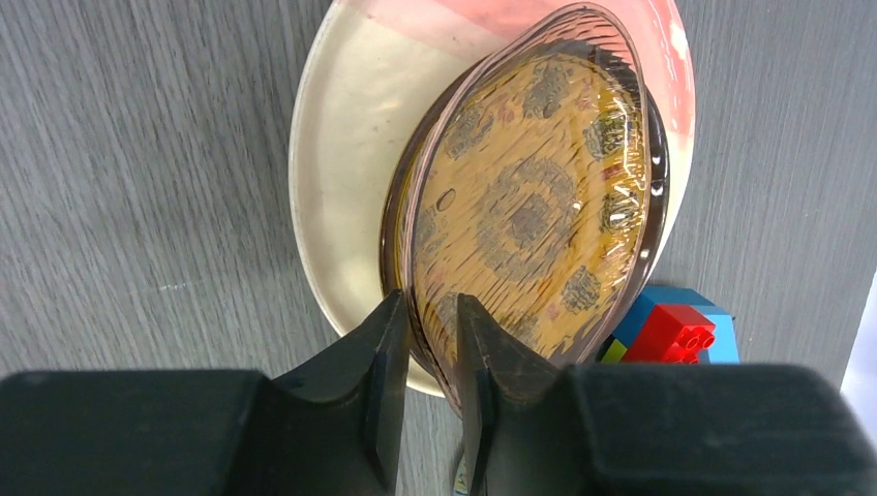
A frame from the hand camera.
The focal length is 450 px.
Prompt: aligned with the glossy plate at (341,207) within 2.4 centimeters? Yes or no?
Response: No

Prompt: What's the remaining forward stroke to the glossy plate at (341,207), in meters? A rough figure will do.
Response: It's 0.03 meters.

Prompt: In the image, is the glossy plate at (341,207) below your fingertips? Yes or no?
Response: No.

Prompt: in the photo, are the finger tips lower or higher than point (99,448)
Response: The finger tips are higher in the photo.

